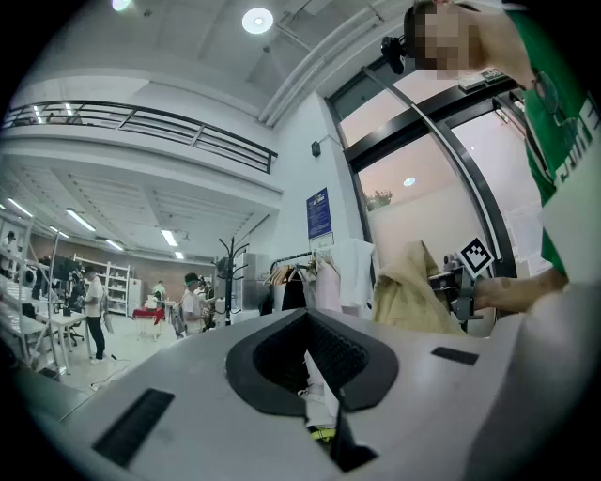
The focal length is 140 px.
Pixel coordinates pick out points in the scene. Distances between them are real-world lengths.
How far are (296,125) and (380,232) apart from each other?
7.741ft

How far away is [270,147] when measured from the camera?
2619 mm

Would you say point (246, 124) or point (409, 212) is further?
point (246, 124)

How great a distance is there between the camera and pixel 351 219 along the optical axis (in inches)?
45.01

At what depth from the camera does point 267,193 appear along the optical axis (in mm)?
1960

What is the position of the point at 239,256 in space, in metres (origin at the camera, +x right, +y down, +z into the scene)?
(-0.777, 0.207, 1.657)

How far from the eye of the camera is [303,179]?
1649mm

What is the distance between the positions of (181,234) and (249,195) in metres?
2.289

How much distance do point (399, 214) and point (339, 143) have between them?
115.6cm

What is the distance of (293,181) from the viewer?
1.848 m

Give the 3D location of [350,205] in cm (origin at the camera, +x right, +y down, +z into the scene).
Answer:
(42.4, -31.1, 120.8)

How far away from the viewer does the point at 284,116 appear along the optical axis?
2.551 meters

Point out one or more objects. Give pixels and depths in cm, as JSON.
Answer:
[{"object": "garment", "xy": [408, 292], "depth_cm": 24.6}, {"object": "coat rack", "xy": [230, 273], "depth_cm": 122.8}]

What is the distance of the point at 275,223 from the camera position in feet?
6.819

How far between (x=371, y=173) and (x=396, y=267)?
1433mm

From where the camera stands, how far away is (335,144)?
4.738 ft

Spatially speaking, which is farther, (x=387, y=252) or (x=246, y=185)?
(x=246, y=185)
